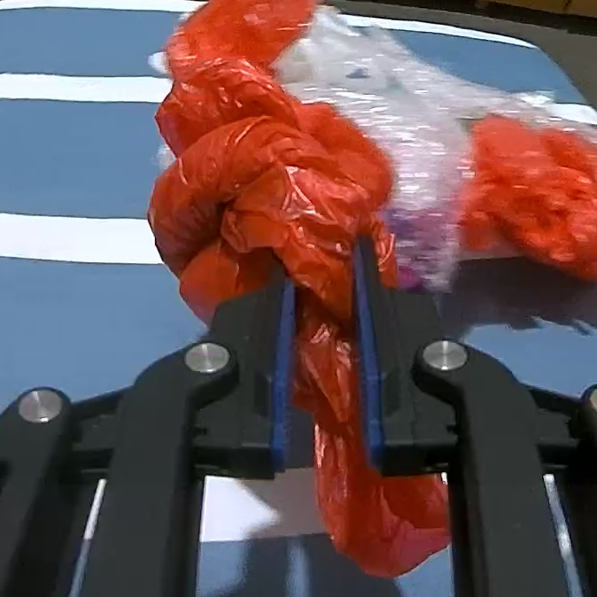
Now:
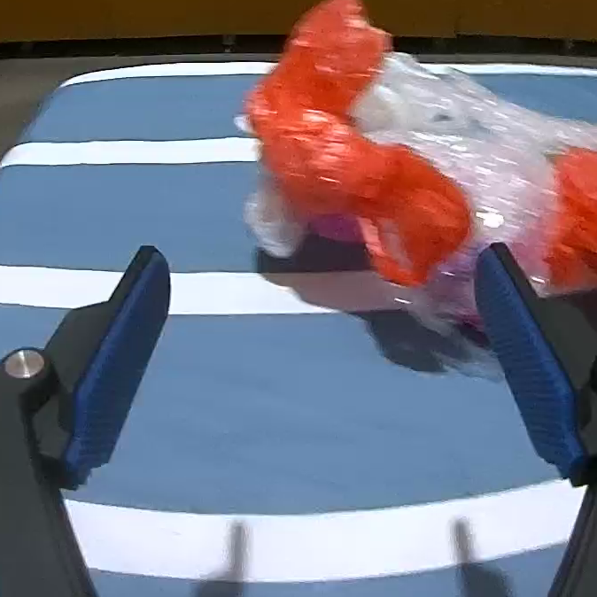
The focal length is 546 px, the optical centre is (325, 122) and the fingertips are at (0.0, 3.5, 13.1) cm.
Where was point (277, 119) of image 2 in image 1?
[198, 65]
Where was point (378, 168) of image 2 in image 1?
[298, 125]
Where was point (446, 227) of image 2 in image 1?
[363, 188]
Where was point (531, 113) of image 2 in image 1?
[449, 77]
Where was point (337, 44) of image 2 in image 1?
out of view
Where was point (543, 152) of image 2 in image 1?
[461, 118]
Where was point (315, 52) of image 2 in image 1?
[244, 0]
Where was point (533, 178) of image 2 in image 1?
[450, 144]
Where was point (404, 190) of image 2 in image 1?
[322, 149]
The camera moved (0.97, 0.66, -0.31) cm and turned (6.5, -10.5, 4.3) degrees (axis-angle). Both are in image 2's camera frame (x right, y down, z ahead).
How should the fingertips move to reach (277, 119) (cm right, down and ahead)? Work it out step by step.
Same point in image 1: (198, 65)
Lens distortion: too large to triangulate
Depth by eye ≈ 25.8 cm
Right of the camera = (x - centre x) · depth / focal length = (277 - 325) · 25.8 / 546 = -2.3 cm
Down from the camera = (y - centre y) · depth / focal length = (119 - 122) · 25.8 / 546 = -0.1 cm
Offset = (right, down, depth) - fingertips = (-2.3, -0.1, 25.8) - (0.0, 3.5, 13.1) = (-2.3, -3.6, 12.7) cm
Would closing now pinch that exact spot? no
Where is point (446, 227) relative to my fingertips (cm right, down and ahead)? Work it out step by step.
Same point in image 1: (363, 188)
Lens distortion: too large to triangulate
Depth by eye ≈ 19.8 cm
Right of the camera = (x - centre x) · depth / focal length = (446 - 325) · 19.8 / 546 = 4.4 cm
Down from the camera = (y - centre y) · depth / focal length = (227 - 122) · 19.8 / 546 = 3.8 cm
Offset = (right, down, depth) - fingertips = (4.4, 3.8, 19.8) - (0.0, 3.5, 13.1) = (4.4, 0.3, 6.7) cm
Would closing now pinch that exact spot? no
